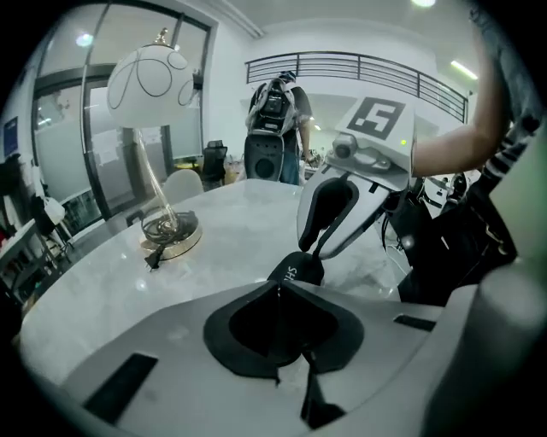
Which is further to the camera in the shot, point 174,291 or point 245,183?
point 245,183

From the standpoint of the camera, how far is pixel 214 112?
232.2 cm

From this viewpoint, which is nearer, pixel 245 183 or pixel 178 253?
pixel 178 253

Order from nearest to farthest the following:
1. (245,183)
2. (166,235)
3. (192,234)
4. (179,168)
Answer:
(166,235)
(192,234)
(245,183)
(179,168)

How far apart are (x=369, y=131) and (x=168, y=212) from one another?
29.7 centimetres

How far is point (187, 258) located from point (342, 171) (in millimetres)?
292

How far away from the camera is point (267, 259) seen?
9.21 inches

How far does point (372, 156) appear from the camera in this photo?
109mm

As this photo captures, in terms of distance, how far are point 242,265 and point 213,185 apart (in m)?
2.459

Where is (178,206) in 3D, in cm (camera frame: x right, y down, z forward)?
(-34.2, -4.1, 38.8)

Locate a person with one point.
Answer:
[275,120]

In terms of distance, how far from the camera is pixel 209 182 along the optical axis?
2220 mm

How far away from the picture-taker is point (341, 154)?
0.130 metres

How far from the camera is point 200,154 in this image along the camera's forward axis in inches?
109.76

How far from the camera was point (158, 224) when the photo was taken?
21.9 centimetres

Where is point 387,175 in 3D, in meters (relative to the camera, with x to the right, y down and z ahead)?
(0.112, -0.043, 0.103)

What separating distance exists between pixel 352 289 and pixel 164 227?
0.373 meters

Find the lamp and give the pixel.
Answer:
[150,88]

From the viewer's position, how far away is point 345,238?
11.0 cm
